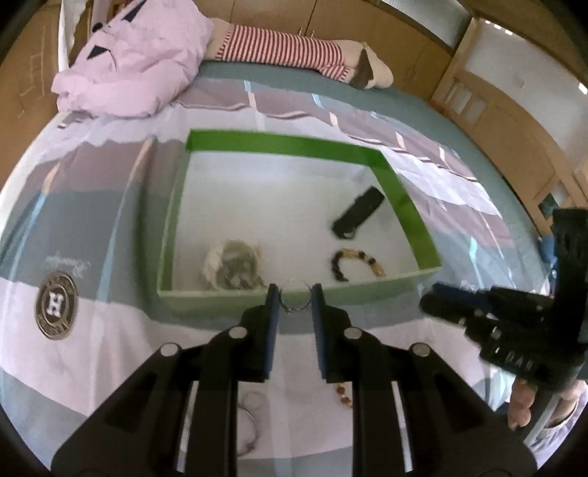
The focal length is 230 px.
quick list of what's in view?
bed, patterned sheet, green-rimmed box, beaded bracelet, ring, pink cloth, gripper, hand
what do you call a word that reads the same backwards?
a palindrome
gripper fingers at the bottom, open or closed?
partly open
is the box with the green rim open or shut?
It's open at the top, so you can see inside.
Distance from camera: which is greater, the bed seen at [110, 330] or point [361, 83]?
point [361, 83]
